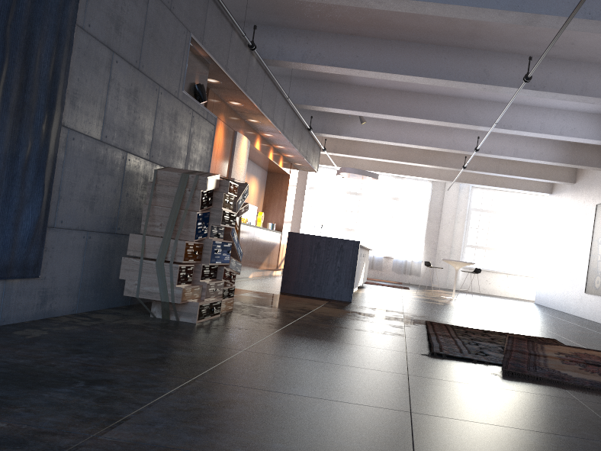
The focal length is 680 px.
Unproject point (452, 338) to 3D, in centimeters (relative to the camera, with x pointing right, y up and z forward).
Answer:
(156, -115, 678)

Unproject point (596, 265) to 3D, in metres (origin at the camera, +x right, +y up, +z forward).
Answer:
(6.69, -0.89, 14.78)

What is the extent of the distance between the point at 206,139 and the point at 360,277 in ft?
22.7

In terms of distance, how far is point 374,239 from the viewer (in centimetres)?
2398

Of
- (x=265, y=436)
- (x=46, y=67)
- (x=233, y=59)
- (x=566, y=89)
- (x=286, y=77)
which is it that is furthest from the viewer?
(x=286, y=77)

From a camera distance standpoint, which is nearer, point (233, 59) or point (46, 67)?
point (46, 67)

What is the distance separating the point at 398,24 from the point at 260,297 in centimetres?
420

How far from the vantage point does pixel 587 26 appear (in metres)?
7.01

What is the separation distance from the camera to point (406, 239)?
23.9 m

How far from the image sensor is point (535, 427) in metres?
3.24

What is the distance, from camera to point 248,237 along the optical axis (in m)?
12.9

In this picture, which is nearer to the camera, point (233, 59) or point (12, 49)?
point (12, 49)

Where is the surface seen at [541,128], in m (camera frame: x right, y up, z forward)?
(4.53, 1.82, 12.43)

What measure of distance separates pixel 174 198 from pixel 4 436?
3659mm

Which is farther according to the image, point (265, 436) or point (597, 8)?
point (597, 8)

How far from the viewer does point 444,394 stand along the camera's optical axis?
3.83 metres

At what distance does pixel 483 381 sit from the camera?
4460 millimetres

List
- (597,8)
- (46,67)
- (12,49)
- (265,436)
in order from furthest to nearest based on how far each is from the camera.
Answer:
(597,8), (46,67), (12,49), (265,436)

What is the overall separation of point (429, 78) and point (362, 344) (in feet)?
18.2

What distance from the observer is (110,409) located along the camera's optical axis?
8.82 feet

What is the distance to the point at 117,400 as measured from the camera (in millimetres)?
2839

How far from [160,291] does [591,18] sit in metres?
5.09

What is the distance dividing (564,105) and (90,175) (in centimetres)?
957
